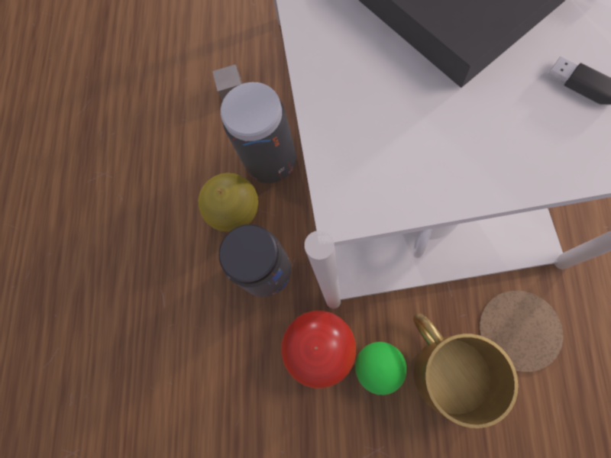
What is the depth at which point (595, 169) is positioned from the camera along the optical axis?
26.1 cm

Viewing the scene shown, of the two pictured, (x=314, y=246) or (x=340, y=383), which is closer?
(x=314, y=246)

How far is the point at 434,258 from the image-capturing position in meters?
0.540

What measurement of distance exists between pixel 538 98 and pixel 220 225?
0.370m

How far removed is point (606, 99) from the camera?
265 mm

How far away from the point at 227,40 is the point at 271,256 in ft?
1.283

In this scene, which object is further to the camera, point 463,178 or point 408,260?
point 408,260

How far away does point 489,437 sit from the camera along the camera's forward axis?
1.606 ft

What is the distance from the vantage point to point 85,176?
62.7cm

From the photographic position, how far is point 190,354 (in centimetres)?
54.4

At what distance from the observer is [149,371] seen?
21.39 inches

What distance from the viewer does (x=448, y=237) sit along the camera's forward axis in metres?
0.545

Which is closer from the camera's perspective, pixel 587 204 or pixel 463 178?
pixel 463 178

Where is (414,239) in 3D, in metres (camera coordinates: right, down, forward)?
(0.136, 0.013, 0.549)

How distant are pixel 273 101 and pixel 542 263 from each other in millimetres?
371

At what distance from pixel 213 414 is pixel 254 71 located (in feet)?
1.553

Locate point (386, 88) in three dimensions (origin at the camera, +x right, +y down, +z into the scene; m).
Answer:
(0.054, -0.092, 0.289)
